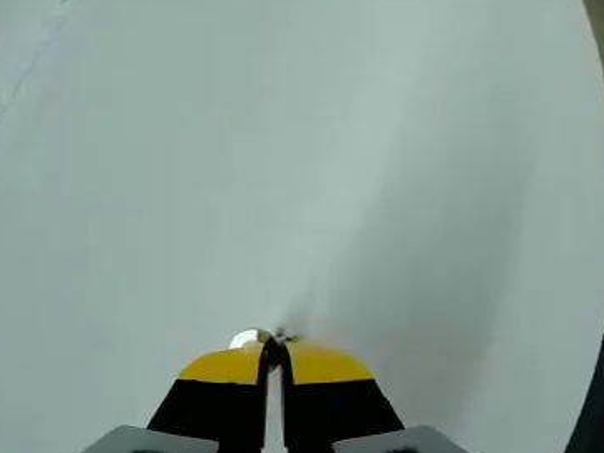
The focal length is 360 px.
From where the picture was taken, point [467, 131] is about 0.206 metres away.
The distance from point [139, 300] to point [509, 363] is 0.227 metres.
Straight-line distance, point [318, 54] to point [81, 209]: 0.212 metres.
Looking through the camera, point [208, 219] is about 0.213 metres away.
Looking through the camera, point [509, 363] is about 0.168 metres away.
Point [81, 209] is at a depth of 0.227 metres.
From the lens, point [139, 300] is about 0.204 metres away.
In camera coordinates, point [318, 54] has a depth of 0.234 metres.
